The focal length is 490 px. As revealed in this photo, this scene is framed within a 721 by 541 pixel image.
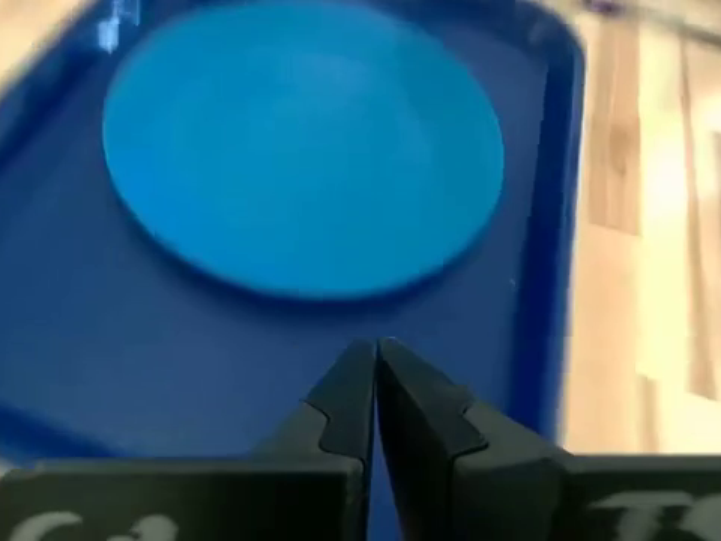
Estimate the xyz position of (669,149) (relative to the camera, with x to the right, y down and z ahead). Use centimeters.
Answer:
(24.5, -9.6, 40.3)

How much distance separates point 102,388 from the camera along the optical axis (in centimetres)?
23.5

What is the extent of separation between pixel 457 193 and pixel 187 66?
201mm

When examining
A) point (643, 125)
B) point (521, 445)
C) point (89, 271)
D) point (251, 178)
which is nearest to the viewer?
point (521, 445)

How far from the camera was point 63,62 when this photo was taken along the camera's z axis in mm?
308

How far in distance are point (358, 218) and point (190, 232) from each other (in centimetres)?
10.1

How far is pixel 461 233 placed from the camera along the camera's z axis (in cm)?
30.5

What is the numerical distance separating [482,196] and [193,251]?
185 mm

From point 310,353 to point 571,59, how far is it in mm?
318

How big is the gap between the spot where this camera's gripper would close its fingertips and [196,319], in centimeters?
17.9

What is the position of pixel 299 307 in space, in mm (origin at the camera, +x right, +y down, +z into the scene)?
(-35, 21, 278)

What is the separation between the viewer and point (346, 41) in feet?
1.18

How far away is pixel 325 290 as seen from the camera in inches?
10.49

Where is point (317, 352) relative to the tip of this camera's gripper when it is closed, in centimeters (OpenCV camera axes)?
(-2.7, 2.5, 16.0)

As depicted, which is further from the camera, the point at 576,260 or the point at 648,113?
the point at 648,113

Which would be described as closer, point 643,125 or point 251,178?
point 251,178

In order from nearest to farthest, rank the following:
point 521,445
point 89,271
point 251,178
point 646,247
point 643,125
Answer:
1. point 521,445
2. point 89,271
3. point 251,178
4. point 646,247
5. point 643,125

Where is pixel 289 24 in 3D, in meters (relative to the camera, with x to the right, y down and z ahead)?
(-0.053, -0.179, 0.353)

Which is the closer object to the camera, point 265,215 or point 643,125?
point 265,215

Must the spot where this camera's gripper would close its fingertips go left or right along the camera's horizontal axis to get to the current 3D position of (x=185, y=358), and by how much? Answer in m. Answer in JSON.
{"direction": "left", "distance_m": 0.096}

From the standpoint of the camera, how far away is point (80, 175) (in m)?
0.28

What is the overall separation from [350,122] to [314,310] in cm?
14.4

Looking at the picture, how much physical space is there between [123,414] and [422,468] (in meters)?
0.21

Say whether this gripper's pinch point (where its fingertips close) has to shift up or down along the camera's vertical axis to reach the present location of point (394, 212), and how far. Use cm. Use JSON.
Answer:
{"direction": "up", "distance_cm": 5.6}

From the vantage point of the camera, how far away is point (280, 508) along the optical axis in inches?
1.40

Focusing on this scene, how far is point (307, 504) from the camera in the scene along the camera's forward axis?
0.04 meters

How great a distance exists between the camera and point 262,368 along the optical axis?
259 millimetres
